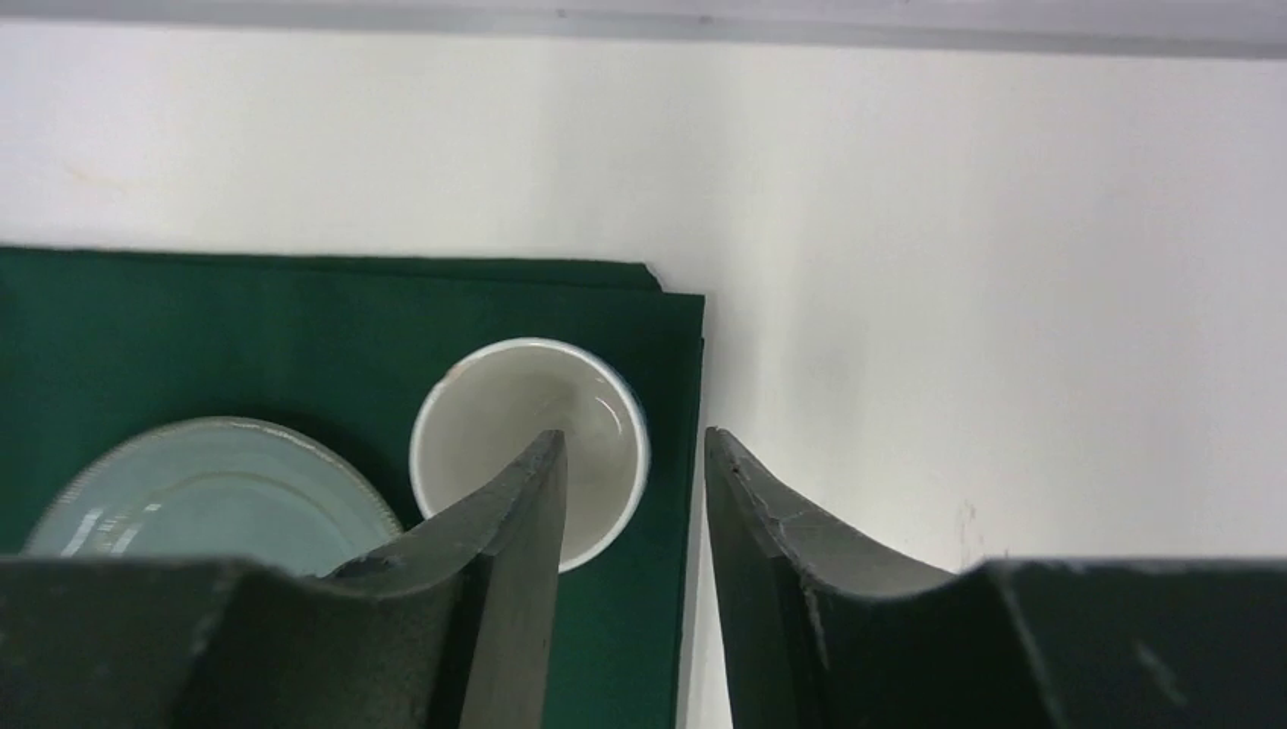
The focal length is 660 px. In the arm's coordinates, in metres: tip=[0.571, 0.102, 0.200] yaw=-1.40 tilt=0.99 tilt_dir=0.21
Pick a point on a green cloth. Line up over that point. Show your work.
Green cloth: pixel (149, 340)
Where the gripper would land: (661, 436)
Offset right in the image ≈ -0.277 m
Offset up in the image ≈ 0.053 m
Image right, in the arm's axes = (cos(yaw), sin(yaw)) = (cos(-1.40), sin(-1.40)) = (0.170, -0.985)
Image up, in the arm's axes = (-sin(yaw), cos(yaw)) = (0.985, 0.170)
Move = offset right × image right + offset up × image up = -0.277 × (0.170, -0.985) + 0.053 × (0.985, 0.170) = (0.005, 0.282) m
Goal = tip + move = (0.571, 0.102) + (0.005, 0.282) = (0.576, 0.384) m
Distance to move = √(0.005² + 0.282²) = 0.282 m
Already lined up (within 0.02 m)? 0.282 ≥ 0.02, so no
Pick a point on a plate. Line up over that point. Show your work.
Plate: pixel (220, 486)
Where the gripper would land: (661, 436)
Offset right in the image ≈ -0.224 m
Offset up in the image ≈ -0.024 m
Image right, in the arm's axes = (cos(yaw), sin(yaw)) = (cos(-1.40), sin(-1.40)) = (0.170, -0.985)
Image up, in the arm's axes = (-sin(yaw), cos(yaw)) = (0.985, 0.170)
Move = offset right × image right + offset up × image up = -0.224 × (0.170, -0.985) + (-0.024) × (0.985, 0.170) = (-0.062, 0.217) m
Goal = tip + move = (0.571, 0.102) + (-0.062, 0.217) = (0.509, 0.319) m
Distance to move = √((-0.062)² + 0.217²) = 0.226 m
Already lined up (within 0.02 m)? 0.226 ≥ 0.02, so no
